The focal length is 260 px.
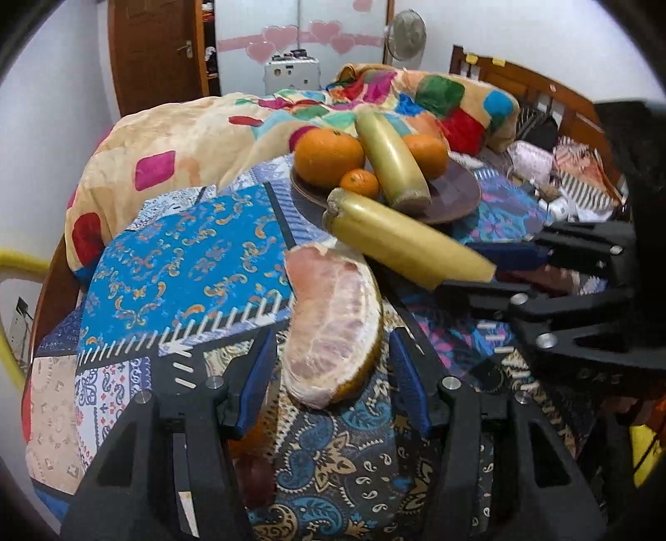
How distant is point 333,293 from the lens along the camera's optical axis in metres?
0.139

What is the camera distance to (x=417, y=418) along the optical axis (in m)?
0.071

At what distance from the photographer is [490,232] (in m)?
0.207

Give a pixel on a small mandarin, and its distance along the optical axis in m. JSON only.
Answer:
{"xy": [360, 183], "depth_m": 0.195}

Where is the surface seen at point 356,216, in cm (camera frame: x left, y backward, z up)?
(-1.3, -14.7, 3.0)

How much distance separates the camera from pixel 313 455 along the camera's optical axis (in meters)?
0.096

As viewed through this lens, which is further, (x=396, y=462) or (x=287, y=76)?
(x=287, y=76)

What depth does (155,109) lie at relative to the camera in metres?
0.497

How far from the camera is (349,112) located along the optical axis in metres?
0.530

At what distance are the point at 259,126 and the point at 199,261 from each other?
0.429 m

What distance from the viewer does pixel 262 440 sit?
0.100 meters

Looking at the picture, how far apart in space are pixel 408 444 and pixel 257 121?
63.7 centimetres

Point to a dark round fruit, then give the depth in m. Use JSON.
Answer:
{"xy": [258, 479], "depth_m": 0.077}

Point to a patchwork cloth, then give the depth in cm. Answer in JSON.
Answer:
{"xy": [175, 266], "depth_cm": 17.7}

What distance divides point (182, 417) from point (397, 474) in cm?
9.5

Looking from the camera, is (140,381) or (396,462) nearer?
(396,462)

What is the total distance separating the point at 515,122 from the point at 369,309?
0.839 meters

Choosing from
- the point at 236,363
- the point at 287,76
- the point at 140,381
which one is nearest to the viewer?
the point at 236,363

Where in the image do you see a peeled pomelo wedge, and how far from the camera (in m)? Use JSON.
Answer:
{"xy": [333, 321], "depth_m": 0.127}

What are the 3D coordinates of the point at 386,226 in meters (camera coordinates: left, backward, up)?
(-0.030, -0.142, 0.024)

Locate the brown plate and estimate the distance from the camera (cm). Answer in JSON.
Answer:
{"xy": [458, 200], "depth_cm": 22.2}

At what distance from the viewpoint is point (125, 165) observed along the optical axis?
0.370m
